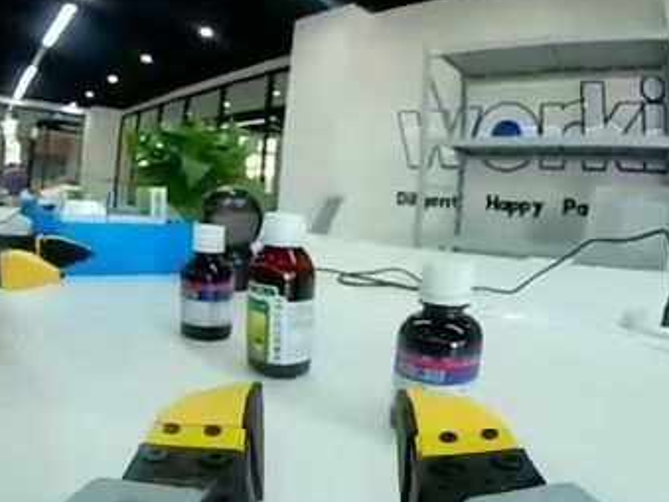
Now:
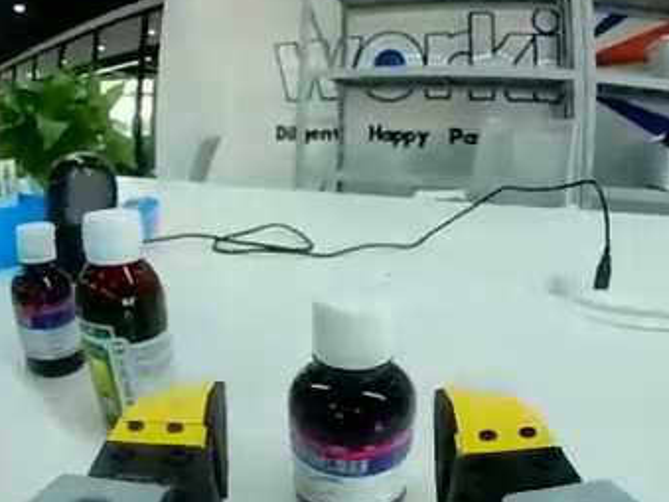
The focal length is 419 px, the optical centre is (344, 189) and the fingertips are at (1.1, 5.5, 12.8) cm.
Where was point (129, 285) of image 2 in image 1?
[292, 265]
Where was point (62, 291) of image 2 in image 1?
[225, 276]
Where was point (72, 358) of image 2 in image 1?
[223, 328]
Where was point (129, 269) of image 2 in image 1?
[293, 253]
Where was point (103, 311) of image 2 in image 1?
[270, 279]
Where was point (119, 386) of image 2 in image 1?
[271, 334]
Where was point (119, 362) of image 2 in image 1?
[276, 315]
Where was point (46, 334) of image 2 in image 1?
[207, 306]
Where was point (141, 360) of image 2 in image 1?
[293, 316]
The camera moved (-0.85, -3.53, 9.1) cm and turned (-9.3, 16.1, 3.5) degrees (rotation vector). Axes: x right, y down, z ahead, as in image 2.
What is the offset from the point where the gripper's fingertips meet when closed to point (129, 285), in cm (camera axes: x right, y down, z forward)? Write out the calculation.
Match in image 1: (292, 265)
Lens distortion: too large to triangulate
Depth by eye ≈ 17.2 cm
Right of the camera ≈ -10.0 cm
Down from the camera ≈ 4.5 cm
From the fingertips = (right, down, depth) − fingertips = (-10.0, 4.5, 17.2) − (1.1, 5.5, 12.8) = (-11.1, -1.0, 4.4) cm
Is that point where the fingertips would close? no
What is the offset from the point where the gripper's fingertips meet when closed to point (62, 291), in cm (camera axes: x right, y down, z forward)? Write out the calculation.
Match in image 1: (225, 276)
Lens distortion: too large to triangulate
Depth by eye ≈ 22.1 cm
Right of the camera ≈ -18.4 cm
Down from the camera ≈ 6.6 cm
From the fingertips = (right, down, depth) − fingertips = (-18.4, 6.6, 22.1) − (1.1, 5.5, 12.8) = (-19.5, 1.1, 9.3) cm
Is that point where the fingertips would close? no
